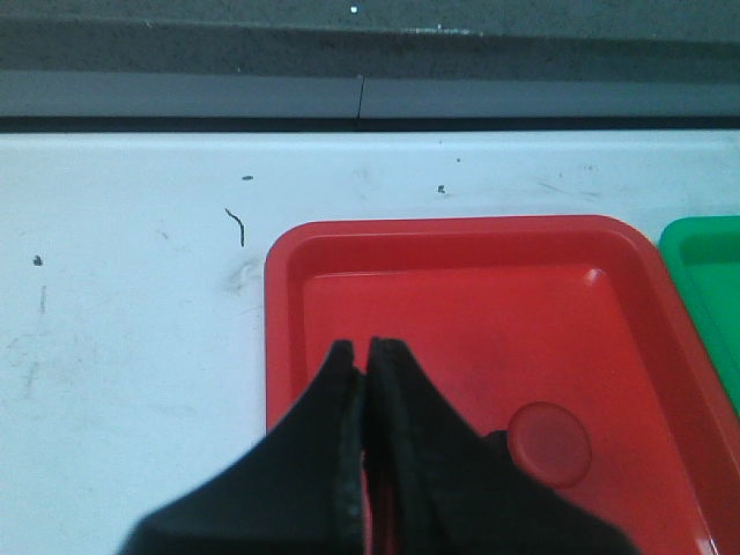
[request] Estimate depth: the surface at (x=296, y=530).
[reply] Close to 5.8 centimeters.
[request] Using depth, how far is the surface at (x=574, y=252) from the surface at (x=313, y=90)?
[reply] About 22.4 centimeters apart.
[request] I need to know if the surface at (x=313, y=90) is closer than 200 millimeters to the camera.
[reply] No.
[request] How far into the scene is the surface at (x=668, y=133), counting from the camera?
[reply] 50.7 centimeters.
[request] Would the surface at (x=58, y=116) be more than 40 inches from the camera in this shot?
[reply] No.
